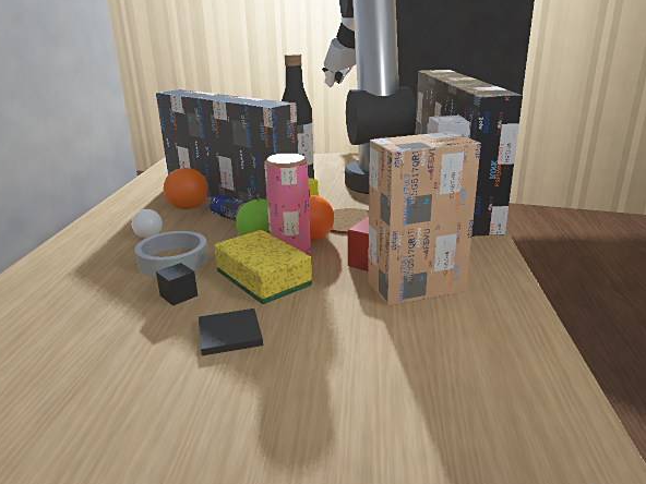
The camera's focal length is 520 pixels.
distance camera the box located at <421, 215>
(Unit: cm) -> 53.8 cm.
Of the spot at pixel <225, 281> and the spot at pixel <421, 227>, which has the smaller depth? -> The spot at pixel <421, 227>.
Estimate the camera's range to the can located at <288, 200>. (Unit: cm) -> 63.3 cm.
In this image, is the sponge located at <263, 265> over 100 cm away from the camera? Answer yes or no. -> No.
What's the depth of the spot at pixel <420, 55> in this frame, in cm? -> 200.0 cm.
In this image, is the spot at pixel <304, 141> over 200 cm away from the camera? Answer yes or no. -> No.
